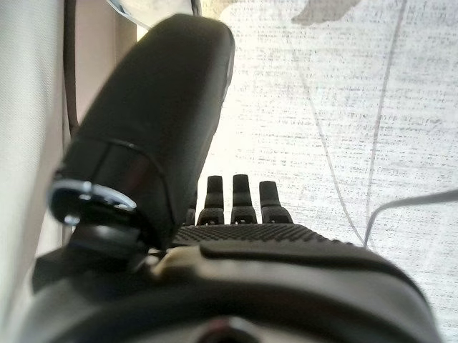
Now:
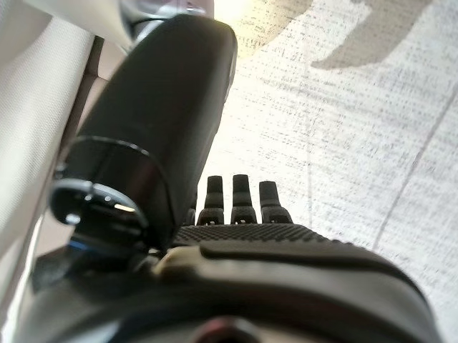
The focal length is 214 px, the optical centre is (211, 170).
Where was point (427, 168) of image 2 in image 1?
[437, 17]
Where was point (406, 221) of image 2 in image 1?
[429, 81]
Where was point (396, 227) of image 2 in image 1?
[419, 91]
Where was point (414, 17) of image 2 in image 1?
out of view
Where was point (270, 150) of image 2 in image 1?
[272, 49]
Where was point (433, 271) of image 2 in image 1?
out of view
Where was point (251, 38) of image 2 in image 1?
out of view
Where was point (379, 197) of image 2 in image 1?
[396, 63]
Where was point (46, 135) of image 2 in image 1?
[50, 64]
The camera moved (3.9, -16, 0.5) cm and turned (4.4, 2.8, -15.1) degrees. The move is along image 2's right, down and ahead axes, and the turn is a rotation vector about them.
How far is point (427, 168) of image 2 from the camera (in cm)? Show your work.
In image 1: (437, 17)
Lens distortion: too large to triangulate
Depth by eye ≈ 49.4 cm
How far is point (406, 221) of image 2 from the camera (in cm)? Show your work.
In image 1: (429, 81)
Lens distortion: small
Without the rotation = (429, 81) rotated by (-4.4, -2.8, 15.1) degrees = (417, 157)
Disparity in y = 157 - 221 = -64 px
Pixels from centre = 157 - 170 = -13 px
Depth = (focal length * move down - pixels from centre * move ahead) / disparity = (214 * (-16) - (-13) * 0.5) / (-64) = (-3424 - (-6.5)) / (-64) = -3417.5 / (-64) = 53.4 cm
